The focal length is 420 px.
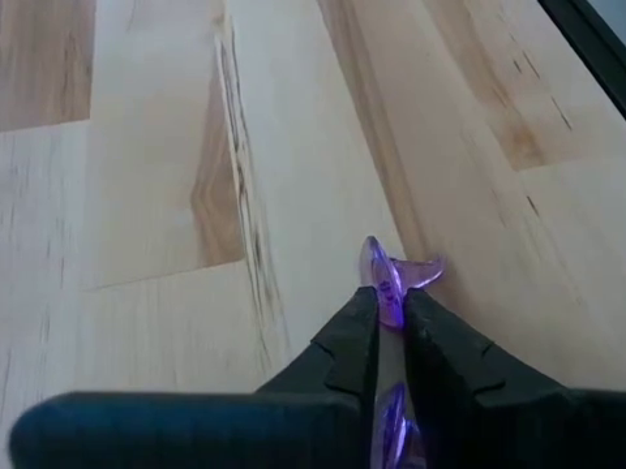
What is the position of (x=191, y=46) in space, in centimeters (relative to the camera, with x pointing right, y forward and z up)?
(-4.4, 16.1, 6.9)

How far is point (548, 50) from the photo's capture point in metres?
0.157

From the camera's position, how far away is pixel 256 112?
0.471 ft

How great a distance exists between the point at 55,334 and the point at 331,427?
99mm

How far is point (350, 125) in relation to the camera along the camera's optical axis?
14.0 centimetres

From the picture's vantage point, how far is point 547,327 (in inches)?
4.13

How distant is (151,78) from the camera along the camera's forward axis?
15.2 cm

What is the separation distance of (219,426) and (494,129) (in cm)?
13.4

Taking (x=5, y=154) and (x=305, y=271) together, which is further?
(x=5, y=154)

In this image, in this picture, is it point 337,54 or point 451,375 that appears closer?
point 451,375

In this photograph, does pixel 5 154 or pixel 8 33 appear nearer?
pixel 5 154

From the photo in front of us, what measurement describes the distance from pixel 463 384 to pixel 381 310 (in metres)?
0.044

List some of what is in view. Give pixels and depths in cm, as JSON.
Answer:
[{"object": "purple trinket", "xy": [394, 276], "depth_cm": 11.1}]

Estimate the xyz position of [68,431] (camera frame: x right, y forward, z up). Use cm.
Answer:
(-2.0, 3.7, -1.7)

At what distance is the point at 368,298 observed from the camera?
96 millimetres

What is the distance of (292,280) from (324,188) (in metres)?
0.031

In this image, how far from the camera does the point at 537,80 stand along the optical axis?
0.149m

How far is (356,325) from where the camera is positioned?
8.1cm
